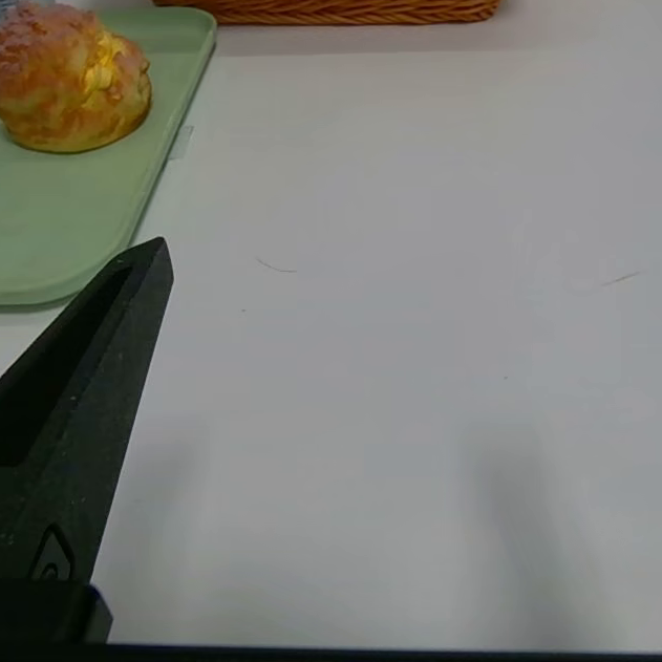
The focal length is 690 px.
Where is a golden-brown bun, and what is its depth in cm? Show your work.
Position in the image: (67, 70)
Edges: (65, 152), (73, 7)
Size in pixels = sqrt((73 - 65)^2 + (152 - 7)^2) = 145 px
True size ≈ 6.9 cm
Distance = focal length * true size / size in pixels = 690 * 6.9 / 145 = 32.8 cm
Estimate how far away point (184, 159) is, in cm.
32.3
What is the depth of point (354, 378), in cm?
22.2
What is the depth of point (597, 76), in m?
0.39
